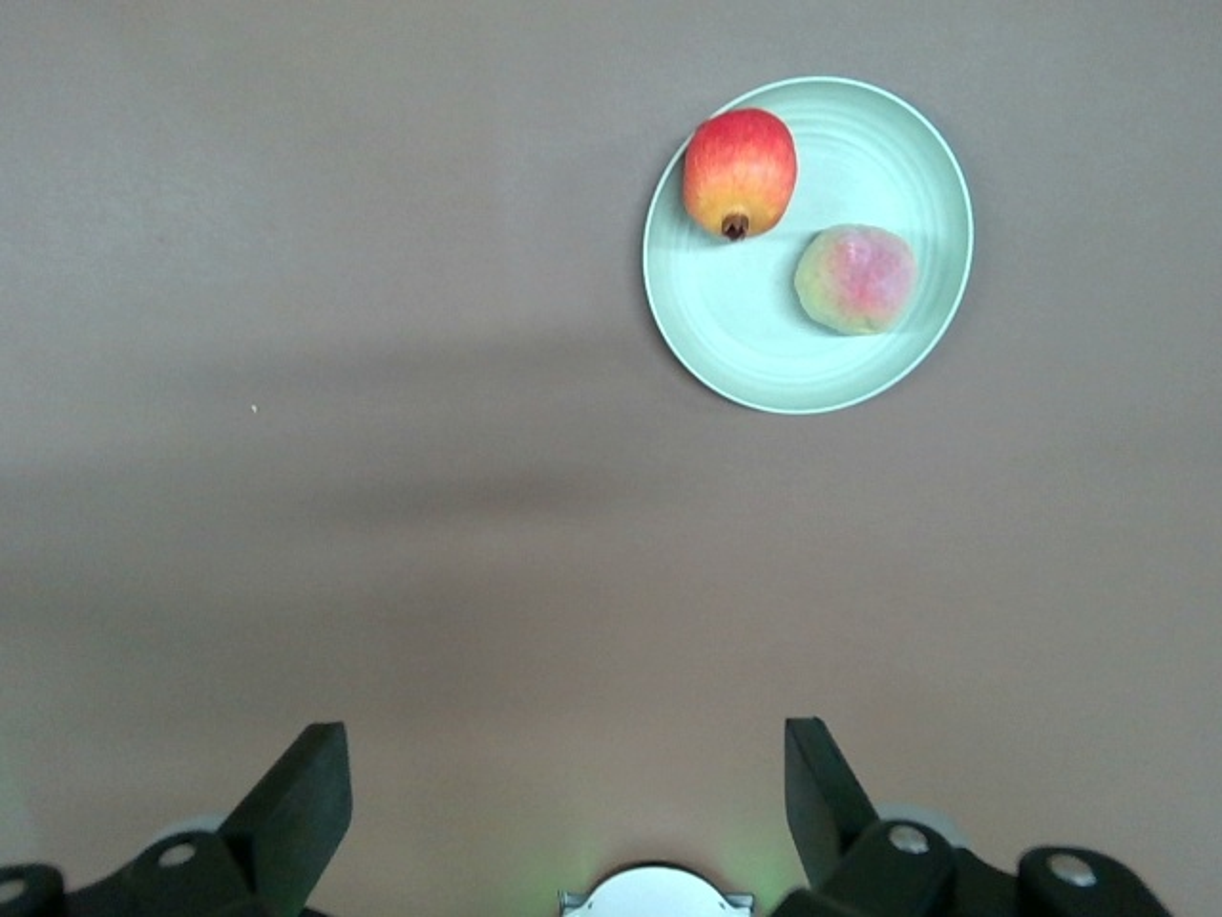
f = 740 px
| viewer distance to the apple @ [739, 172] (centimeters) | 45 |
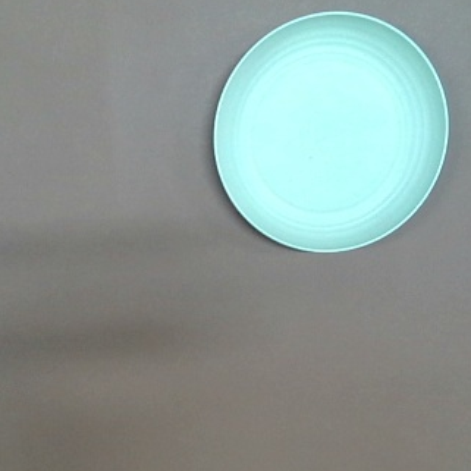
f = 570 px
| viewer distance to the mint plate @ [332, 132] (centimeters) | 55 |
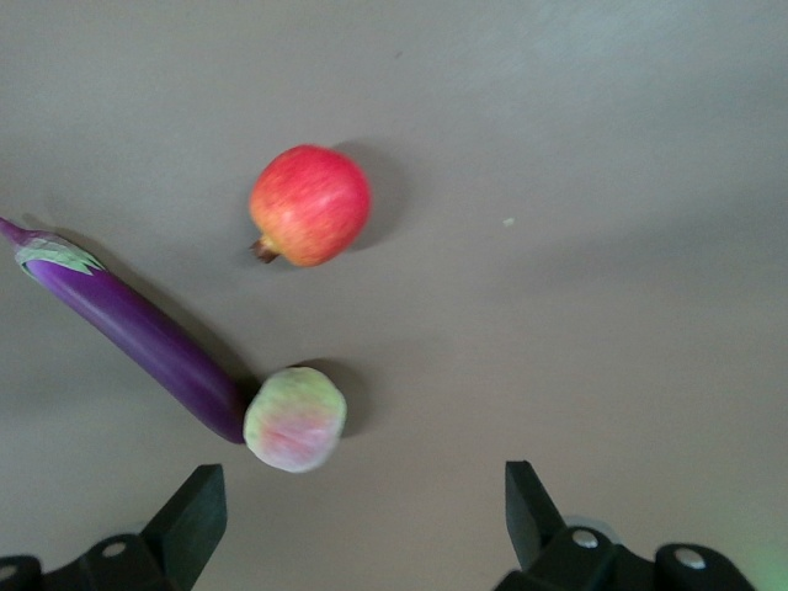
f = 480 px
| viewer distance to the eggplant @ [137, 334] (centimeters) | 34 |
